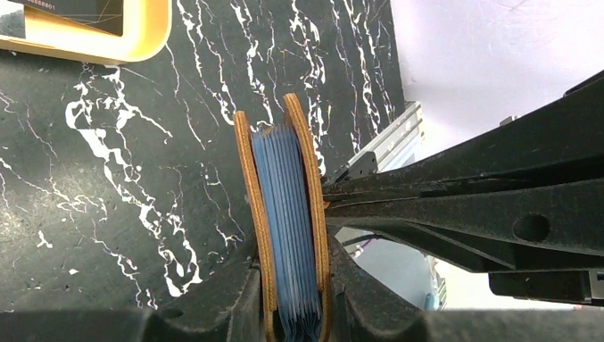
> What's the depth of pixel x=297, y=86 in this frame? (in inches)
around 19 inches
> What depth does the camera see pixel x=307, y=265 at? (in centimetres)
around 11 centimetres
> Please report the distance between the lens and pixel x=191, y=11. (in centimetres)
around 37 centimetres
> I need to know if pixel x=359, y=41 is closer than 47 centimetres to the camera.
no
